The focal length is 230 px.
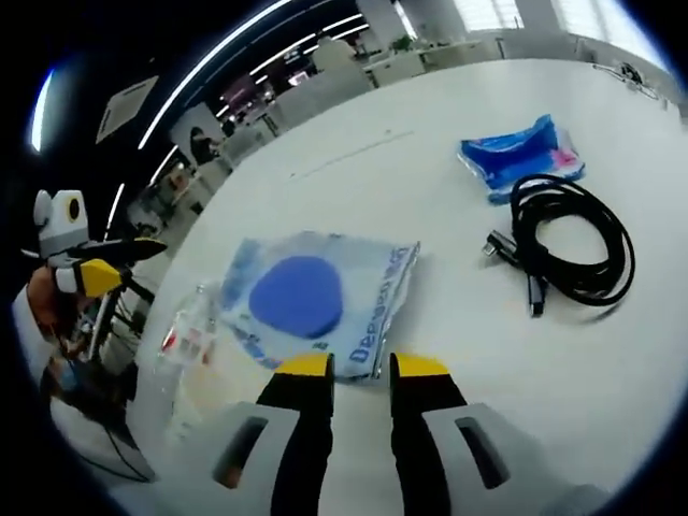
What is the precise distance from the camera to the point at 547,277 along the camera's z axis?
0.332ft

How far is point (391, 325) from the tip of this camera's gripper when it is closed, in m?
0.024

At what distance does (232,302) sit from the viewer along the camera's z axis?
0.746 feet

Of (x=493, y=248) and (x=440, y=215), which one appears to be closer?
(x=493, y=248)

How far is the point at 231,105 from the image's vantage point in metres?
2.554

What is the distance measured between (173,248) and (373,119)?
16.289ft

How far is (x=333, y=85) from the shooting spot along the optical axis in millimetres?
893

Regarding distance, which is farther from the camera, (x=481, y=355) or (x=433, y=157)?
(x=433, y=157)

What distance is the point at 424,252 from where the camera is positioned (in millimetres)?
174

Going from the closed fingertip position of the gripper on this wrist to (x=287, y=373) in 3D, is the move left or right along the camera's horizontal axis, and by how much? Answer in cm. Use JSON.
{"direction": "left", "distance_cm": 3.9}

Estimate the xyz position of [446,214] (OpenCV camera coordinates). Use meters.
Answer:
(0.079, -0.032, 0.187)

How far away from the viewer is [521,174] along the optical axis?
0.163m

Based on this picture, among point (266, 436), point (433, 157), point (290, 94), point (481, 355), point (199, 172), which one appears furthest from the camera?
point (199, 172)

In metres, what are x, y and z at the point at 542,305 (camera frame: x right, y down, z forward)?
(0.113, 0.033, 0.101)

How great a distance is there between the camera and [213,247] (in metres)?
0.403

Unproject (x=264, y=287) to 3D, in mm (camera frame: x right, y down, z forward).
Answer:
(-93, 37, 217)

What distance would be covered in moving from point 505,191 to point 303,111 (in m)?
1.101

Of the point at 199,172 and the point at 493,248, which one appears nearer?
the point at 493,248

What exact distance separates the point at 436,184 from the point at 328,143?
1.083 feet

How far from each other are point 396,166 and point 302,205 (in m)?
0.141

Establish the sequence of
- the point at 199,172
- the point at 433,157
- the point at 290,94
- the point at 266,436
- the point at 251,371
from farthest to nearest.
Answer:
the point at 199,172 > the point at 290,94 > the point at 433,157 > the point at 251,371 > the point at 266,436

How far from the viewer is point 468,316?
127 mm

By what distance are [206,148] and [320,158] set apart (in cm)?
347.0

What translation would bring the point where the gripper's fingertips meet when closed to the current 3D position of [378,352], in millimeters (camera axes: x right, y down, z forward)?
(2, 3, -5)

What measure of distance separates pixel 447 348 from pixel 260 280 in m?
0.192

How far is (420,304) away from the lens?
0.148m

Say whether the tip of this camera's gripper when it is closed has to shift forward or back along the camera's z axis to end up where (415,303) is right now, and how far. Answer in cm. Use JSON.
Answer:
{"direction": "forward", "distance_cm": 2.2}
